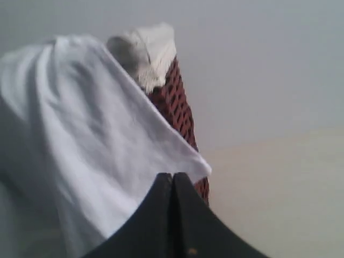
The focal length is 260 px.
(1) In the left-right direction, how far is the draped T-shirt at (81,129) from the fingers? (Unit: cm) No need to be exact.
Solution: 7 to the left
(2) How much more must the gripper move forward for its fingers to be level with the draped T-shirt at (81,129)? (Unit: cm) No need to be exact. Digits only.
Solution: 10
